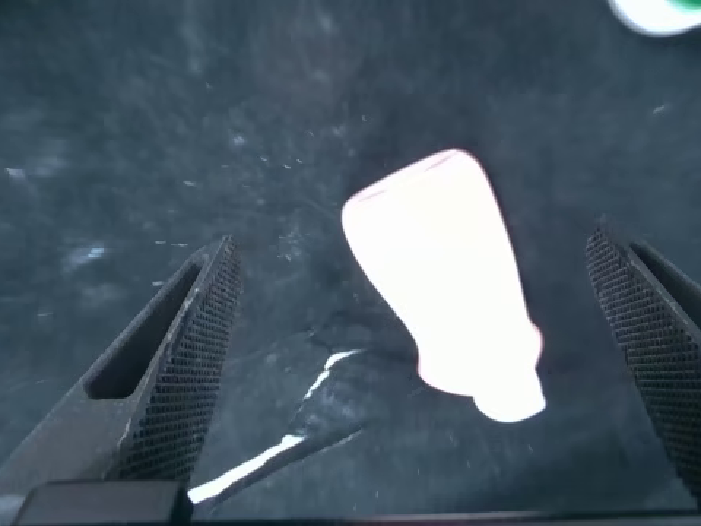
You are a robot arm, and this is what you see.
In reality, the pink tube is 4.8 cm wide.
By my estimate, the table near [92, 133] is 16.2 cm from the camera.
